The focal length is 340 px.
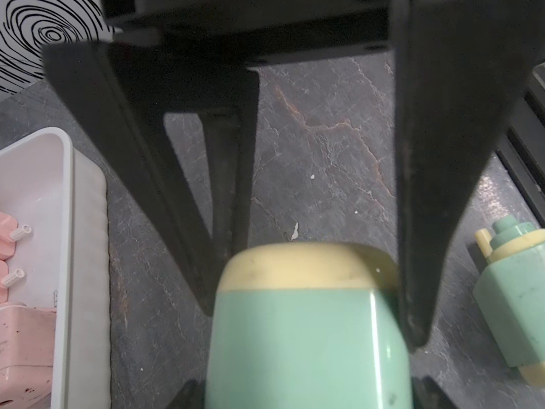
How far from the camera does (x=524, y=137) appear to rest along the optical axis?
26.6 centimetres

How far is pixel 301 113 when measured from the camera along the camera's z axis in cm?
37.0

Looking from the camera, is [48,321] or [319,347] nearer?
[319,347]

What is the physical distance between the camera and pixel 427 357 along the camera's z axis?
240mm

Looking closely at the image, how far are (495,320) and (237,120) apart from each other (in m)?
0.20

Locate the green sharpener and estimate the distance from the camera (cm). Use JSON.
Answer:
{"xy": [301, 364], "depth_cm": 8.0}

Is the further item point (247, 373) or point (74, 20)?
point (74, 20)

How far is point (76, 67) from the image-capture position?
0.08m

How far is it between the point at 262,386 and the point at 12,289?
0.46m

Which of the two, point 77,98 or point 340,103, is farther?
point 340,103

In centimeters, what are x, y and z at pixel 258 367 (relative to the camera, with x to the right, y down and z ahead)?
(-0.3, 3.6, 8.2)

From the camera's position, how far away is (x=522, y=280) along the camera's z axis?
0.549ft

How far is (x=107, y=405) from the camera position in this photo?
316 mm

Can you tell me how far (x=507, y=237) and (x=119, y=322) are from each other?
0.35m

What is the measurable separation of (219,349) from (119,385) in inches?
11.72

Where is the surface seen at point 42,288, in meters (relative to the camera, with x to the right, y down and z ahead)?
(-0.255, 0.088, 0.414)

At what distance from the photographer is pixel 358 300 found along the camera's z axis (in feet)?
0.27

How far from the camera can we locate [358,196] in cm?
30.7
